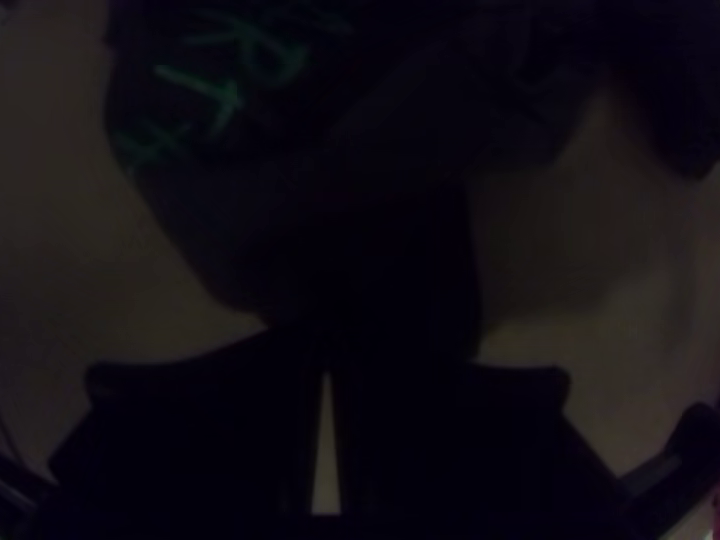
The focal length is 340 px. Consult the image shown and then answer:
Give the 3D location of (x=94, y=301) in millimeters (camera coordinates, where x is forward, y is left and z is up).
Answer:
(127, 125, -19)

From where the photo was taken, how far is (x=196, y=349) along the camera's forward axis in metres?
0.125

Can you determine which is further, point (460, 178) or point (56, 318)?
point (56, 318)

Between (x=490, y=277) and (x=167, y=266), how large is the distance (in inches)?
5.03

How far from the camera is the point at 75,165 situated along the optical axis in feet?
0.422

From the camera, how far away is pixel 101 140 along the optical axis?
12.8 cm

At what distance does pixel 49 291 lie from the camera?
12.8 centimetres

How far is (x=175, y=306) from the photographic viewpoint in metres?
0.126

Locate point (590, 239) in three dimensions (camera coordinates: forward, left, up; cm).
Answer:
(12.1, -9.8, 1.0)

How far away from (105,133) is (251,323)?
0.125 meters

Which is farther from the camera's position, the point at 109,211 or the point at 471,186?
the point at 109,211

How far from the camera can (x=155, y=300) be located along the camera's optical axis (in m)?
0.126

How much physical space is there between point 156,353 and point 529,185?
168 mm

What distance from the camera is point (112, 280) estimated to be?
0.417 ft

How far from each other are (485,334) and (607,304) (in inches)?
2.43

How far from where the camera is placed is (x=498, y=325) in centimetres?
12.2

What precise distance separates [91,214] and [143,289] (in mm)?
51

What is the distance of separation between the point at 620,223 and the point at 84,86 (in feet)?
0.954

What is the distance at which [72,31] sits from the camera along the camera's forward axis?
0.131 meters

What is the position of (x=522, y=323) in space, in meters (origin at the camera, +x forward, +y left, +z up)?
(0.122, -0.063, -0.022)

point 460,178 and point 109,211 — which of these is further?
point 109,211
